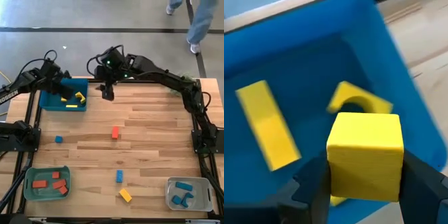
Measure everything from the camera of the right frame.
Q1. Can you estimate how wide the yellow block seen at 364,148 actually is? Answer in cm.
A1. 3.0 cm, roughly.

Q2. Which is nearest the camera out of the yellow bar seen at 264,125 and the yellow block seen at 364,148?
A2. It looks like the yellow block is nearer.

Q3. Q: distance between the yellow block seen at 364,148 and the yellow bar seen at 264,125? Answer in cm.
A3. 16.2 cm or so.

